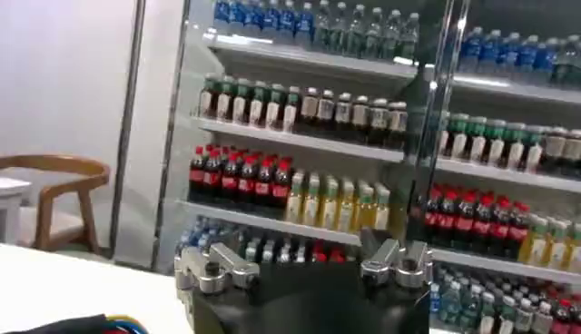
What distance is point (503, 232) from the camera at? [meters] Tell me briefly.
The distance from the camera to point (503, 232) is 1.175 m.
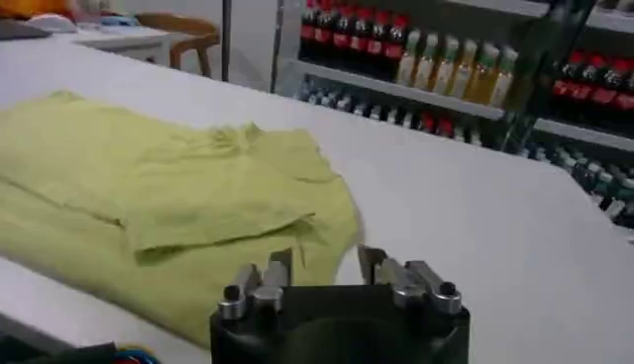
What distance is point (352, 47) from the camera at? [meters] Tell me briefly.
The distance from the camera to point (352, 47) is 1.314 m.
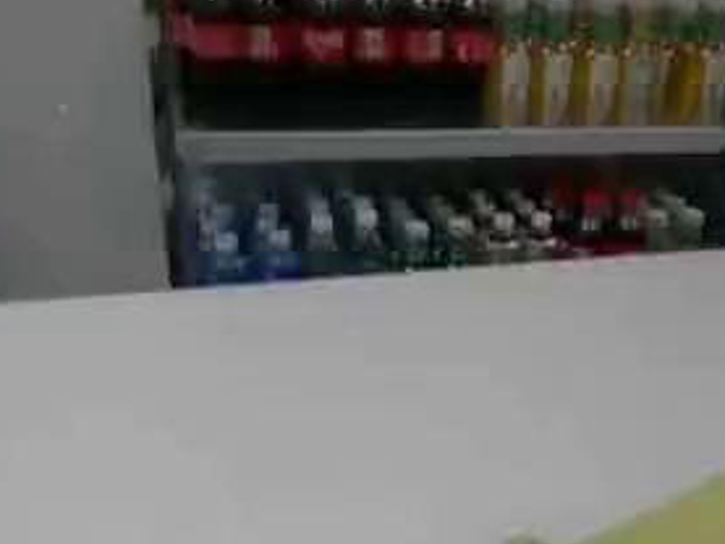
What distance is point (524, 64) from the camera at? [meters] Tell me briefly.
The distance from the camera to point (524, 64) is 1.314 m.
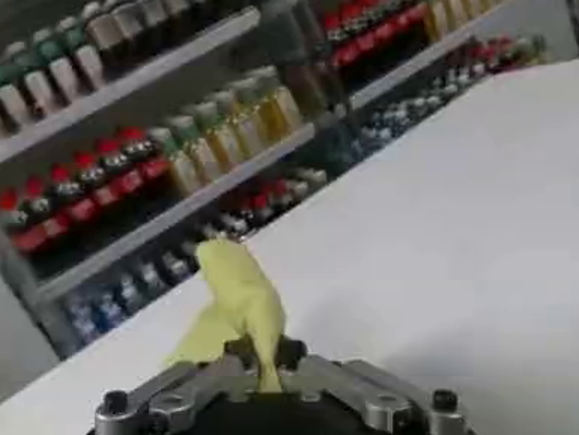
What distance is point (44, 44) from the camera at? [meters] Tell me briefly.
The distance from the camera to point (44, 44) is 1.170 m.
